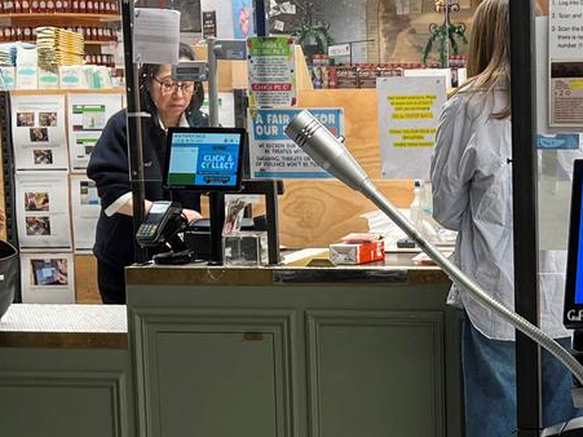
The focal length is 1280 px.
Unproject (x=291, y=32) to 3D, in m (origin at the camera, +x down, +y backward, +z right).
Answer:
(-0.69, -4.74, 0.00)

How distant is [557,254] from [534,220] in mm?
189

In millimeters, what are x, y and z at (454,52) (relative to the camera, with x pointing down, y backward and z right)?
(-681, -5213, 667)

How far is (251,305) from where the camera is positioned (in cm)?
442

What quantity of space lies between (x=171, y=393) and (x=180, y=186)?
728mm

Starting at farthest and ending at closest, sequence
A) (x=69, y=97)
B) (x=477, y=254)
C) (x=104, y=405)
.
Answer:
(x=69, y=97) > (x=104, y=405) > (x=477, y=254)

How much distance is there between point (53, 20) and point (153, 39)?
8.25 meters

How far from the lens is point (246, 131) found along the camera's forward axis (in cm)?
459

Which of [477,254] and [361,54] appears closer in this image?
[477,254]

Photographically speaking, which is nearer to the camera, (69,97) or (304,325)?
(304,325)

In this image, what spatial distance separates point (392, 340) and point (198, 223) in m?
0.87

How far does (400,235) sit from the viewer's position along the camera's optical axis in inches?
185

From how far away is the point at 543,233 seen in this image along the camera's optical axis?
7.64ft

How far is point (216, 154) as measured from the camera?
14.8 ft

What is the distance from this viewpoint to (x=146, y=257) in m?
4.69

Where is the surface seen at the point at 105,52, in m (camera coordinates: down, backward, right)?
(-1.88, -14.65, -2.11)

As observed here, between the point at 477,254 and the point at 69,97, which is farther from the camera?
the point at 69,97

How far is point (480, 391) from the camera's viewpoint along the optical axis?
3.84 m

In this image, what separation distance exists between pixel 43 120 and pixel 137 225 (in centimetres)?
391

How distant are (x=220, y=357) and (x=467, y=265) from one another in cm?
107

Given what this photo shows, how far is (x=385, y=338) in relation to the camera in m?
4.29

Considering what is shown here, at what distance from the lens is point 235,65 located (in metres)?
4.67

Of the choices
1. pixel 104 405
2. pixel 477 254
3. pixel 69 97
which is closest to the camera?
pixel 477 254
